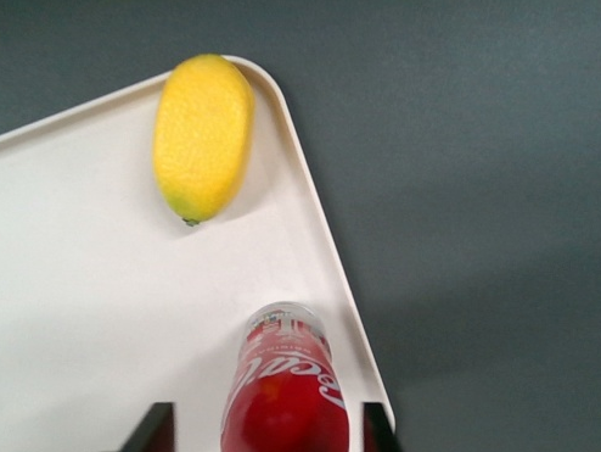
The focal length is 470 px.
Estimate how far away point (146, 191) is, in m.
0.28
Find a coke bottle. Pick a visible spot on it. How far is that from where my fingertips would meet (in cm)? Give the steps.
Where the fingertips would meet: pixel (261, 422), depth ≈ 15.5 cm
Coke bottle: pixel (286, 407), depth ≈ 15.6 cm
Forward = object depth - fingertip depth = 15.6 - 15.5 = 0.1 cm
Right of the fingertips ≈ 0.8 cm
Down from the fingertips ≈ -0.5 cm
Distance = sqrt(forward^2 + right^2 + down^2) = sqrt(0.1^2 + 0.8^2 + (-0.5)^2) = 0.9 cm
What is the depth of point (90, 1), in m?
0.26
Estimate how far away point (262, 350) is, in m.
0.20
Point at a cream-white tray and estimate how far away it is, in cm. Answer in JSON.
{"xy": [43, 297], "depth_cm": 28.2}
